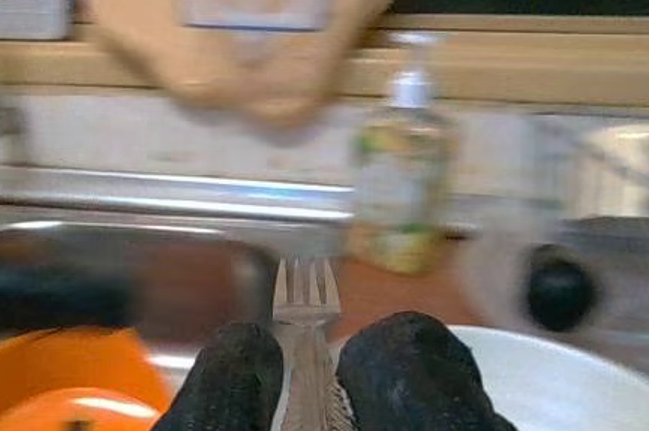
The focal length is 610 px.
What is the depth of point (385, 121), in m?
0.478
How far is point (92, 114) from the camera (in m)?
0.662
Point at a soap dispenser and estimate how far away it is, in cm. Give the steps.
Pixel: (405, 142)
Opposite edges: (386, 269), (420, 33)
Apparent size = sqrt((420 - 386)**2 + (269 - 33)**2) = 238 px
True size ~ 18.4 cm
Distance = focal length * true size / apparent size = 610 * 18.4 / 238 = 47.2 cm
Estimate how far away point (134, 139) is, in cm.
66.1
